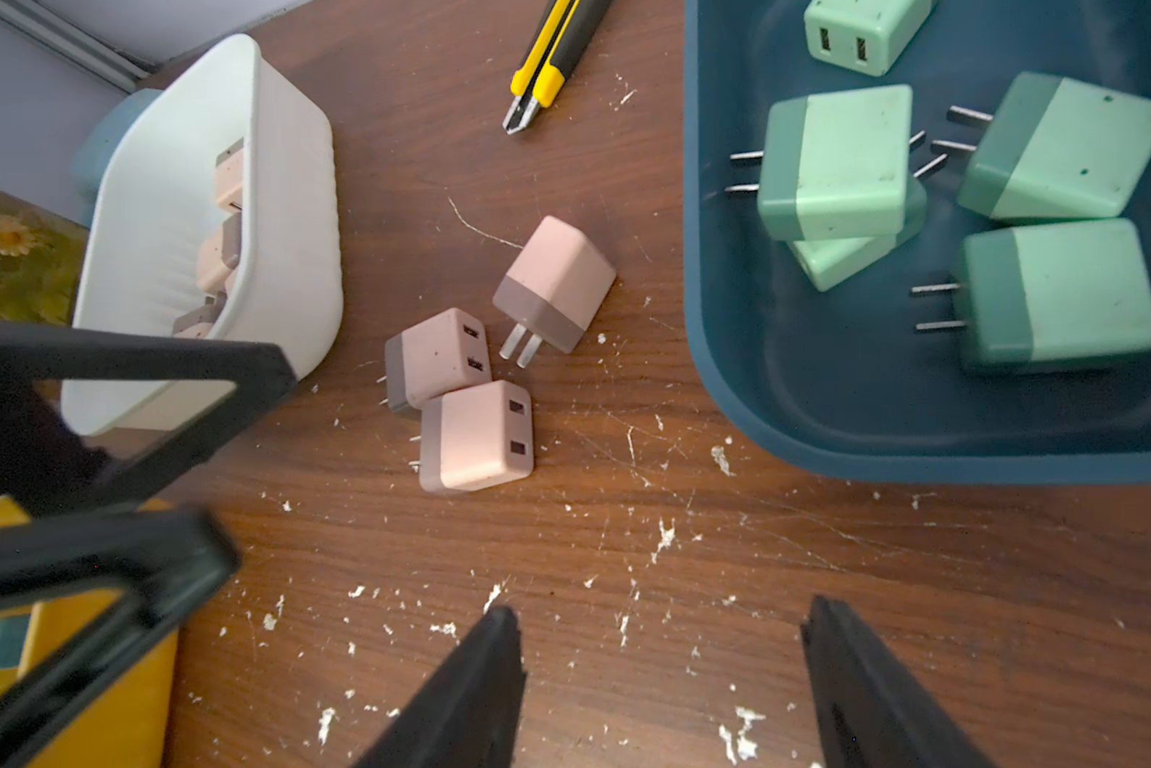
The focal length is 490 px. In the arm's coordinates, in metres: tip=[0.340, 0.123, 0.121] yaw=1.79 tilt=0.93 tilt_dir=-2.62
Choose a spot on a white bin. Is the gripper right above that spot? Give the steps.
White bin: at (291, 219)
Where the gripper would land: (752, 609)
Error right in the picture: about -0.259 m
Error up in the picture: about 0.198 m
Picture right, in the arm's axes = (cos(yaw), sin(yaw)) = (cos(1.79), sin(1.79)) = (-0.217, 0.976)
Picture up, in the arm's axes = (-sin(yaw), cos(yaw)) = (-0.976, -0.217)
Move = error right * picture right + error up * picture up = -0.259 * (-0.217, 0.976) + 0.198 * (-0.976, -0.217) = (-0.137, -0.296) m
Target = tip + move = (0.340, 0.123) + (-0.137, -0.296) = (0.203, -0.173) m
Distance to move = sqrt((-0.137)^2 + (-0.296)^2) = 0.326 m
Lined up (within 0.02 m)? 0.326 >= 0.02, so no
